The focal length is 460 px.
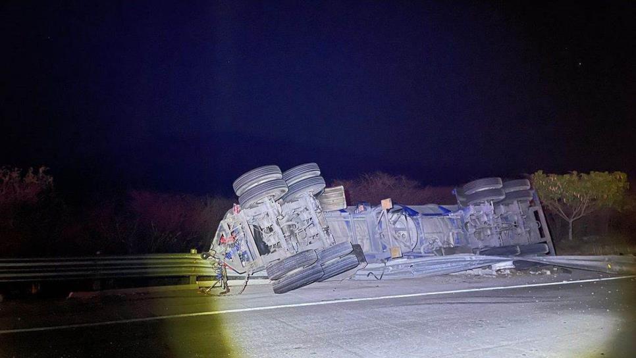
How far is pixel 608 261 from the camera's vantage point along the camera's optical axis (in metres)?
10.9

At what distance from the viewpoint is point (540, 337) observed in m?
5.02

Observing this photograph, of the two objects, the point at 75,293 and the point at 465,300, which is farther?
the point at 75,293

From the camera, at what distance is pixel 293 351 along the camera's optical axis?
15.2 ft

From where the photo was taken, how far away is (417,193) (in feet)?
125

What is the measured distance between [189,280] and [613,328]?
26.9ft

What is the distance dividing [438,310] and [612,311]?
2.39m

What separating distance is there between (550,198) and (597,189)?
2285 millimetres

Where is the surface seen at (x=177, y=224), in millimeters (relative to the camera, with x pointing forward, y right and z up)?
(27516, -8368, -2724)

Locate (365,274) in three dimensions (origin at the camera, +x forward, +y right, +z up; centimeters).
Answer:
(1012, 105, -208)

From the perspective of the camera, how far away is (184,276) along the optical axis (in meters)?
10.4

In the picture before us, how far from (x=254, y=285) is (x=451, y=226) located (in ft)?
17.5

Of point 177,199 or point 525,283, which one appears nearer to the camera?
point 525,283

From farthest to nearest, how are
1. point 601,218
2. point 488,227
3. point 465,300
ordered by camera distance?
point 601,218 → point 488,227 → point 465,300

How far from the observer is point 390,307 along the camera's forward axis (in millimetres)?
6816

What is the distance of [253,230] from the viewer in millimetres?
9156

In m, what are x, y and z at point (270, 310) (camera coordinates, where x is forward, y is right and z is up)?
(6.82, -0.69, -1.95)

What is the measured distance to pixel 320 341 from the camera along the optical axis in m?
4.98

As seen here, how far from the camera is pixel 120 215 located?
26.4 m

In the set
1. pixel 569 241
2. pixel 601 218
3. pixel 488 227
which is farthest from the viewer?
pixel 601 218

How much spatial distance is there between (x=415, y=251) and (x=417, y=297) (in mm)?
3490

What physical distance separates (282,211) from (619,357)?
5.98 meters

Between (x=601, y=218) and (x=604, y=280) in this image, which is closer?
(x=604, y=280)
